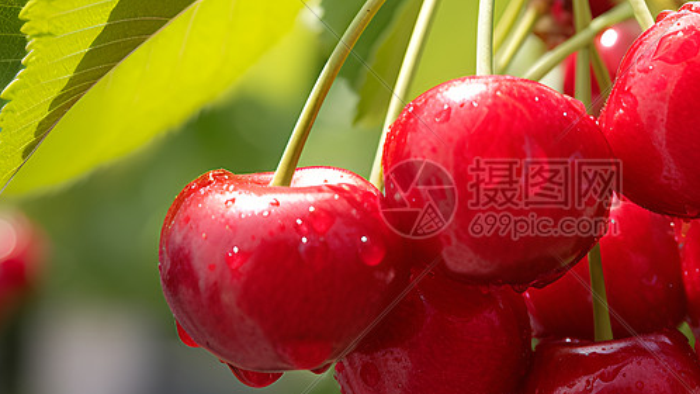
What distance separates the cherry at (277, 266) from the camera?
[1] 75 millimeters
[2] 222 millimeters
[3] 129 millimeters
[3] 129 millimeters
From this photo, how wide is the cherry at (277, 266)?
[1] 12 millimeters
[2] 6 millimeters
[3] 24 millimeters
[3] 24 millimeters
In this picture, how far from the camera is the cherry cluster at (530, 268)?
[1] 282 millimeters
[2] 132 millimeters
[2] 132 millimeters
